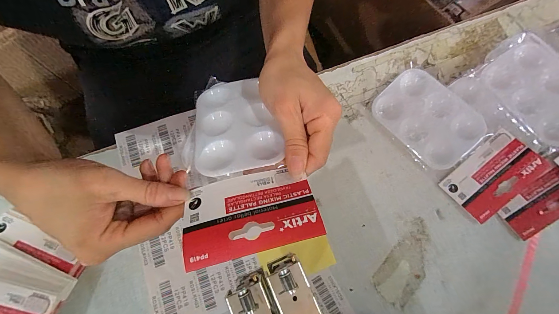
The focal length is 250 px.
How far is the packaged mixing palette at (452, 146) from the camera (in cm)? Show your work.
Endpoints: (392, 81), (519, 193)
Real size: about 21.1 cm
Apparent size = sqrt((519 - 392)^2 + (193 - 81)^2) = 169 px
Distance = focal length * real size / apparent size = 250 * 21.1 / 169 = 31.2 cm
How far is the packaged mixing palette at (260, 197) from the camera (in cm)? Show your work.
Endpoints: (252, 78), (252, 254)
Real size: about 16.3 cm
Apparent size = 254 - 78 = 176 px
Distance = focal length * real size / apparent size = 250 * 16.3 / 176 = 23.2 cm
